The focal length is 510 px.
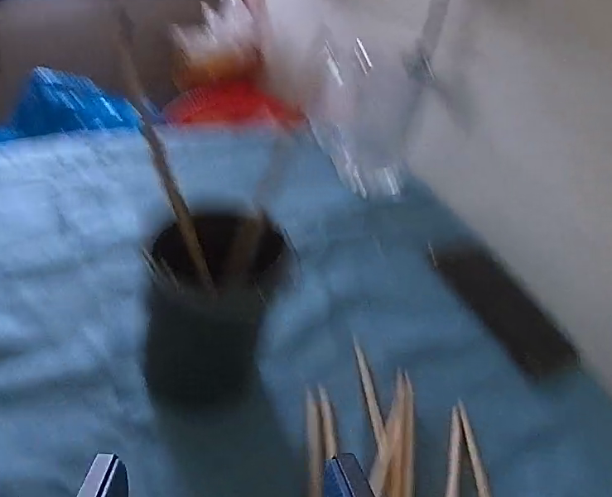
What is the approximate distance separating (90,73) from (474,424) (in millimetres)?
1350

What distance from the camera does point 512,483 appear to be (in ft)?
0.977

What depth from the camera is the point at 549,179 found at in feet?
1.962

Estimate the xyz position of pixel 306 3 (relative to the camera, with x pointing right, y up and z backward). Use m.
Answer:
(0.018, 0.548, -1.043)

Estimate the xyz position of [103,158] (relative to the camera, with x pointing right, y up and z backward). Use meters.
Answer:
(-0.212, 0.103, -0.513)

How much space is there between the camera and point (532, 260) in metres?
0.636

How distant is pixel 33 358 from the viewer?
0.288 m

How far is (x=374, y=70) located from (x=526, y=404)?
0.354 metres

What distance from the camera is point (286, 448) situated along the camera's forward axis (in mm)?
284

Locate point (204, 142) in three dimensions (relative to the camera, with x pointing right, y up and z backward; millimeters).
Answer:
(-116, 127, -583)

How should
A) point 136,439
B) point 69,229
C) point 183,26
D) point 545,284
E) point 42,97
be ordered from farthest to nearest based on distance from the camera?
point 183,26, point 42,97, point 545,284, point 69,229, point 136,439

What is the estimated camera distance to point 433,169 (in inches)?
31.06

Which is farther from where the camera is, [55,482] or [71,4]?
[71,4]

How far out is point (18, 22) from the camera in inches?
43.48

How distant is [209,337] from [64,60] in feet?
4.217

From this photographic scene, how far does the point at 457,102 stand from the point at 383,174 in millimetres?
243

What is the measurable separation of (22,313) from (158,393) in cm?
12.2

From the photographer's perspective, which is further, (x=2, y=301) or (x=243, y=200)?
(x=243, y=200)

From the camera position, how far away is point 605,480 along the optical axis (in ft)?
1.030

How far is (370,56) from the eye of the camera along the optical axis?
51.2cm

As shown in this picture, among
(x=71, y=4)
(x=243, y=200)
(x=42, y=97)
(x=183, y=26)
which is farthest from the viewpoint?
(x=183, y=26)

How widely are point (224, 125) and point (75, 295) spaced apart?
2.328 ft
